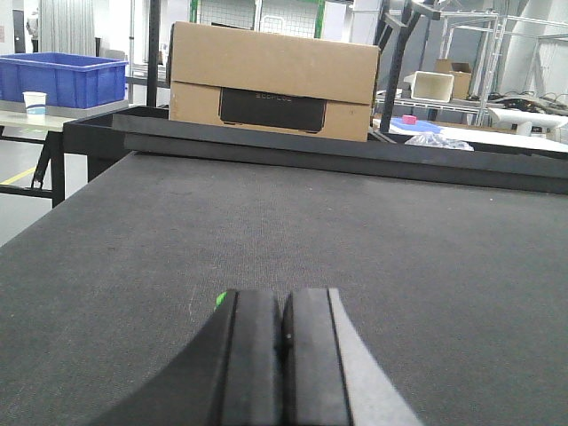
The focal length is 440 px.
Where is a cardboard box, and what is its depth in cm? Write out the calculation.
Position in the image: (272, 80)
Endpoints: (169, 69), (372, 95)
Span in pixels = sqrt((372 - 169)^2 + (95 - 69)^2) = 205 px
Real span ≈ 44.3 cm
Distance = focal length * real span / span in pixels = 440 * 44.3 / 205 = 95.1 cm
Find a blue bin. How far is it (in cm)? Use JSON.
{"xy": [61, 78], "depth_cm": 136.9}
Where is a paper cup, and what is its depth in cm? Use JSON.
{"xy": [35, 102], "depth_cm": 131.5}
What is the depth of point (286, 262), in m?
0.518
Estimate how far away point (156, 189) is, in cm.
73.8
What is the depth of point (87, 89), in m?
1.408
